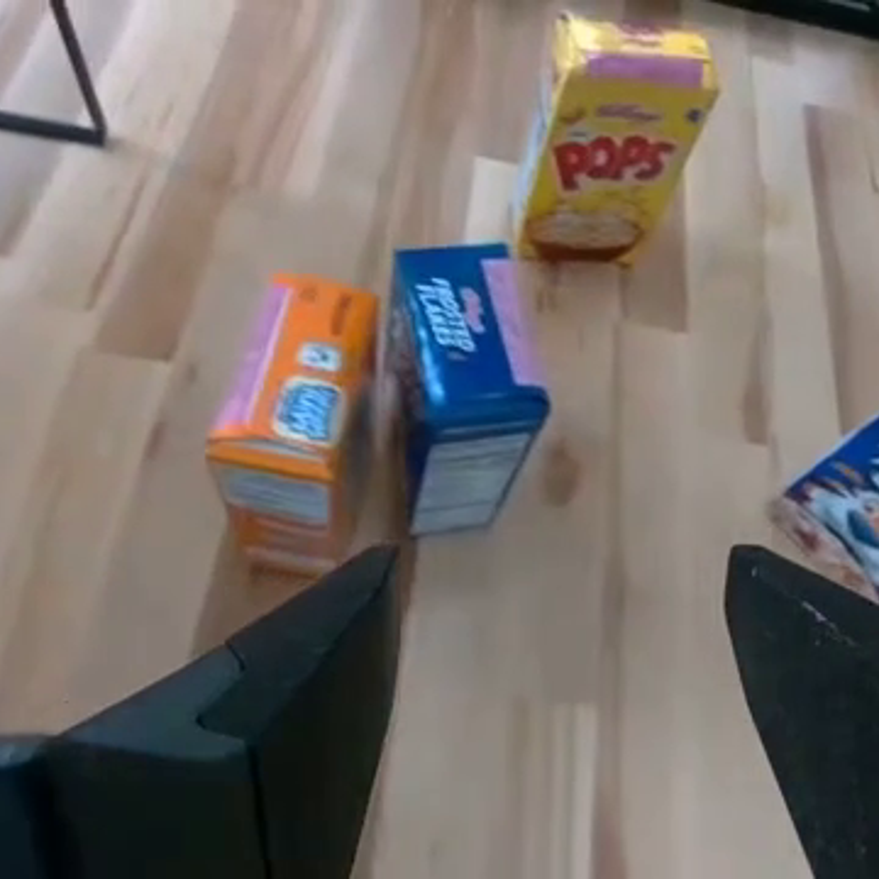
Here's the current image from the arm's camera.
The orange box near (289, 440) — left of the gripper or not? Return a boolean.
true
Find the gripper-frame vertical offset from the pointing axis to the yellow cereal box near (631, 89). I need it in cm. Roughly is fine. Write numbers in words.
nine centimetres up
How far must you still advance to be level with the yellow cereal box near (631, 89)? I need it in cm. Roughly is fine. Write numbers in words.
thirty centimetres
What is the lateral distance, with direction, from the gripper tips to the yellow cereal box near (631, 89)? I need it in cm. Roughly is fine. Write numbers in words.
five centimetres to the right
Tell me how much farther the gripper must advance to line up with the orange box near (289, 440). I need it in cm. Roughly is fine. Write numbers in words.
thirteen centimetres
